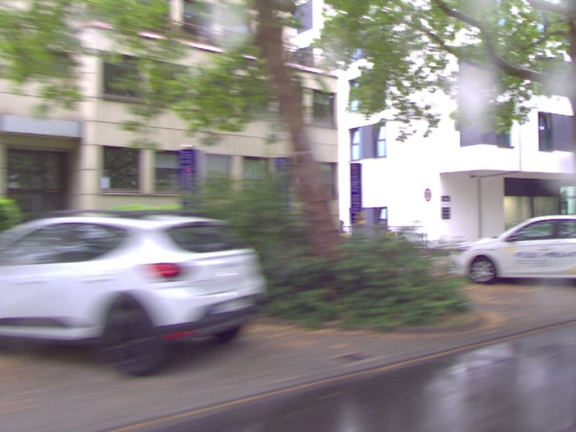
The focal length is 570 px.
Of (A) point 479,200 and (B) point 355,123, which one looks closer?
(A) point 479,200

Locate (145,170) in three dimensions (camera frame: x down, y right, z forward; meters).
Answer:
(-1.40, -4.48, 19.09)

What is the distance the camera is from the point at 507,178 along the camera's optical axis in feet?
106

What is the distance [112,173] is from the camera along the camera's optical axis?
23852mm

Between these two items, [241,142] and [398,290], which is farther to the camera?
[241,142]

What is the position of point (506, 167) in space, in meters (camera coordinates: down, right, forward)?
(-2.40, 11.27, 28.13)

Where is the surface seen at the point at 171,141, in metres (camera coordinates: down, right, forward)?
(-2.39, -3.74, 19.60)

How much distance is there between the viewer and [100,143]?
722 inches

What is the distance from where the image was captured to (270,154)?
8.63 m

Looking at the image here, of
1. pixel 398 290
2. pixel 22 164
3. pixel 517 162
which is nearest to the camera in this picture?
pixel 398 290

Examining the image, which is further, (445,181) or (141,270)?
(445,181)

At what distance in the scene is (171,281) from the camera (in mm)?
5728

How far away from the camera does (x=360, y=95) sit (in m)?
21.3

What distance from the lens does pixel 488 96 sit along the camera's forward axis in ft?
66.4

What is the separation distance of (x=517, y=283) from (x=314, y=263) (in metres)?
5.85

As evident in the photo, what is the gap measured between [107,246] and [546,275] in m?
8.79

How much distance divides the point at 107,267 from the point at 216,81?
8685 mm

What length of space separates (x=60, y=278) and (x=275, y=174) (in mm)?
4330

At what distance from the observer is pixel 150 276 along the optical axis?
5.83 meters

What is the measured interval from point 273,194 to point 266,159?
1561 mm

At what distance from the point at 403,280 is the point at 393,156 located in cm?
2597

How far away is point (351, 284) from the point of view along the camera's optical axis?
7.97 m

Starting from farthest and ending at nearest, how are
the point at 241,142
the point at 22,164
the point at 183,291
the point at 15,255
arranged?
1. the point at 22,164
2. the point at 241,142
3. the point at 15,255
4. the point at 183,291
